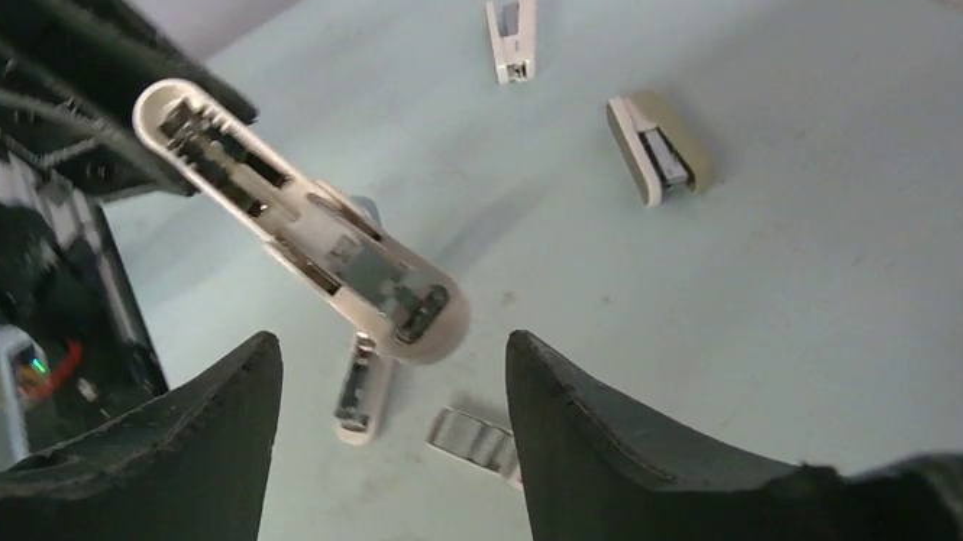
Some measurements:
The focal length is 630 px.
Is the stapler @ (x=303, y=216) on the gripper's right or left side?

Hmm, left.

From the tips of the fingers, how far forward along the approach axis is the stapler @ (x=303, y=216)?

That'd be 4.4 cm.

